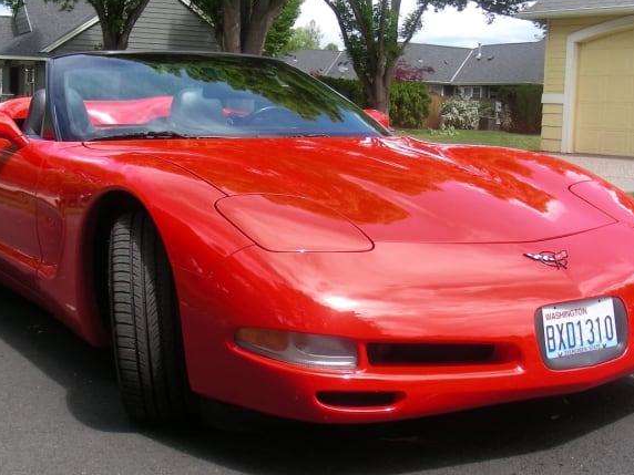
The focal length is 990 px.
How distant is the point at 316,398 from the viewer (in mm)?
2636

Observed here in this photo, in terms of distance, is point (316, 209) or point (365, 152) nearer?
point (316, 209)

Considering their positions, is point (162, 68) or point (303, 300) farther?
point (162, 68)

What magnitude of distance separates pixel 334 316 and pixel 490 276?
1.63 feet

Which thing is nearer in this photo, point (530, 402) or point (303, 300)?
point (303, 300)

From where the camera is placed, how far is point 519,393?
273cm

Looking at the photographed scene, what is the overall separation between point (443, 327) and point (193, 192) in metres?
0.89

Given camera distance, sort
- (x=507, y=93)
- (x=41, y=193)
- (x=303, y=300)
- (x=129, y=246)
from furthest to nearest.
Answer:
(x=507, y=93) → (x=41, y=193) → (x=129, y=246) → (x=303, y=300)

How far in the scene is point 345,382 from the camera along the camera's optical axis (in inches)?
103

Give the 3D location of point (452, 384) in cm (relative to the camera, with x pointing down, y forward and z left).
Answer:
(40, 267, -37)

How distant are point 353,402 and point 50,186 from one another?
1.57 meters

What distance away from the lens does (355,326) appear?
2.60 meters

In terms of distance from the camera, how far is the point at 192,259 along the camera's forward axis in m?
2.82

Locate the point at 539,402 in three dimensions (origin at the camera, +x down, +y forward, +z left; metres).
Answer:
(0.57, 3.41, -0.76)

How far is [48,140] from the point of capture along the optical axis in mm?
3933

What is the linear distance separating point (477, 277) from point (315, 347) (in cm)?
51

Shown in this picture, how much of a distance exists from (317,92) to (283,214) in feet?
5.95

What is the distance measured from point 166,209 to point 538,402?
144cm

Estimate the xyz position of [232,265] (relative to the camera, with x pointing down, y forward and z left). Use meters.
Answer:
(0.08, 2.73, 0.23)

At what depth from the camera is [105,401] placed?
348 centimetres

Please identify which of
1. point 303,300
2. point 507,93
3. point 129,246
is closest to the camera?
point 303,300

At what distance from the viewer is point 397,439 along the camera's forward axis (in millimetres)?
3055

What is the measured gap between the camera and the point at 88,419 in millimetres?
3286
